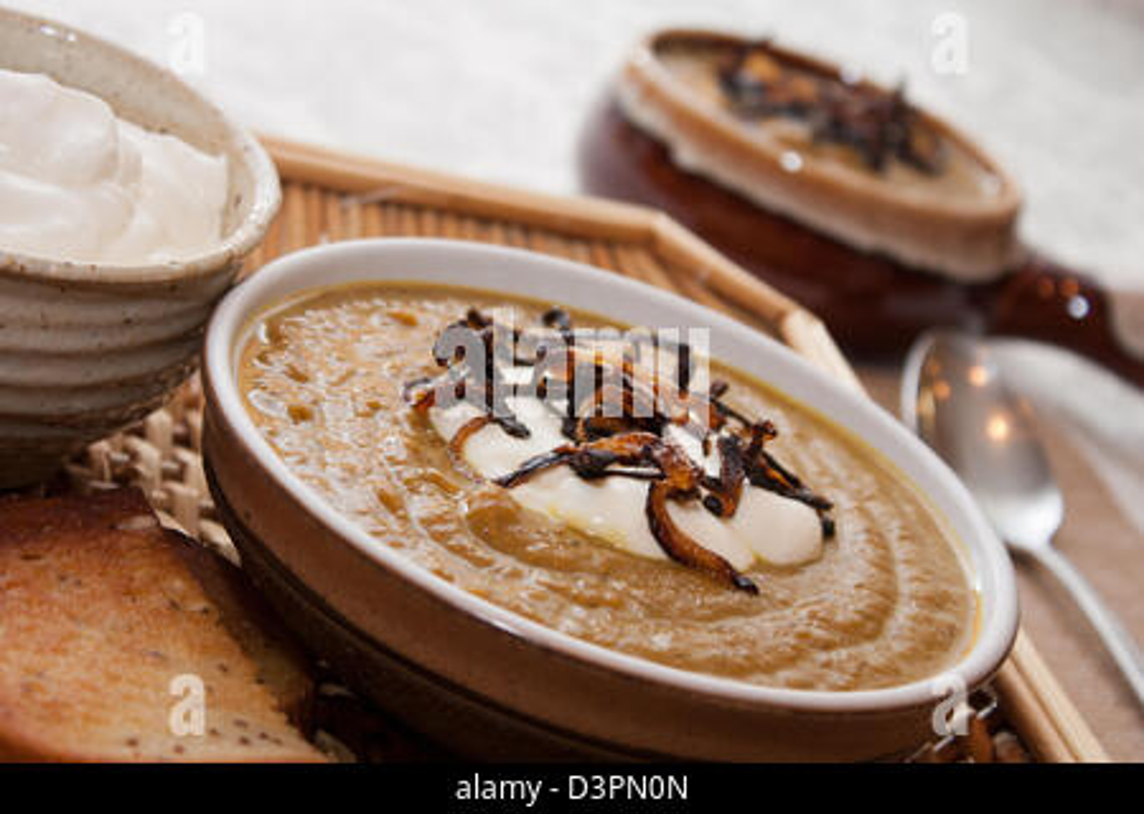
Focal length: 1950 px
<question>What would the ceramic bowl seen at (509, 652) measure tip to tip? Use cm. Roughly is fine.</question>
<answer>13</answer>
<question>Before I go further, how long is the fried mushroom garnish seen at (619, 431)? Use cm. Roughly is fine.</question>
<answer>8</answer>
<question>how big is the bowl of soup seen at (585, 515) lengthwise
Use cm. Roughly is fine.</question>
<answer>15</answer>
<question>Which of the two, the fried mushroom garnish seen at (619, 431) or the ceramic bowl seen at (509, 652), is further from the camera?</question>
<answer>fried mushroom garnish</answer>
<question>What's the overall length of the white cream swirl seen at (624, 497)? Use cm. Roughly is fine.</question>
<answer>7</answer>
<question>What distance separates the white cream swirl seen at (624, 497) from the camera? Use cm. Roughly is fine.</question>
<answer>34</answer>
